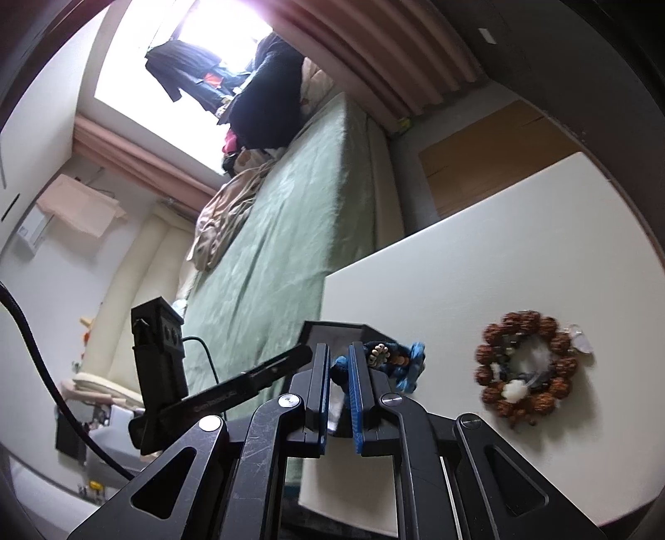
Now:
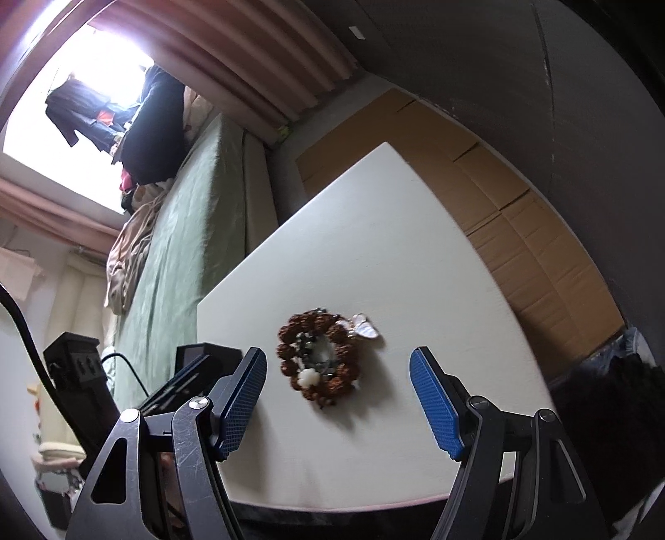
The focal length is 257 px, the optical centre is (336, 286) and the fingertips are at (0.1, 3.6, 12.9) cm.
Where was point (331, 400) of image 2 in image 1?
[534, 419]
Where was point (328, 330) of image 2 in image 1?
[556, 337]
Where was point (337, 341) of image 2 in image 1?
[562, 351]
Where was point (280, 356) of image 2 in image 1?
[480, 359]
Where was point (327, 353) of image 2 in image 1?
[527, 363]
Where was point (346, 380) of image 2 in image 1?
[556, 397]
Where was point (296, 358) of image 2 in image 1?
[495, 365]
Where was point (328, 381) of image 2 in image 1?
[534, 396]
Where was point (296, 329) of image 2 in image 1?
[514, 330]
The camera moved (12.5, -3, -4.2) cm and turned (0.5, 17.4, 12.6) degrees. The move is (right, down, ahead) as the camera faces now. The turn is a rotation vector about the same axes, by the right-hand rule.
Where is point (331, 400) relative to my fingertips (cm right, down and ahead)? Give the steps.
Same point in image 1: (534, 419)
Lens distortion: too large to triangulate
Depth by eye ≈ 21.2 cm
Right of the camera ≈ -0.5 cm
Down from the camera ≈ 10.2 cm
Offset = (right, down, depth) - fingertips = (-0.5, 10.2, 21.2) - (0.1, 3.6, 12.9) = (-0.6, 6.6, 8.3) cm
Would the fingertips close on that exact spot? no
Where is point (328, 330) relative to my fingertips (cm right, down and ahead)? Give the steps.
Same point in image 1: (556, 337)
Lens distortion: too large to triangulate
Depth by eye ≈ 21.7 cm
Right of the camera = (x - centre x) * depth / focal length = (328 - 336) * 21.7 / 257 = -0.7 cm
Down from the camera = (y - centre y) * depth / focal length = (330 - 286) * 21.7 / 257 = 3.7 cm
Offset = (right, down, depth) - fingertips = (-0.7, 3.7, 21.7) - (0.1, 3.6, 12.9) = (-0.8, 0.1, 8.8) cm
Would the fingertips close on that exact spot? no
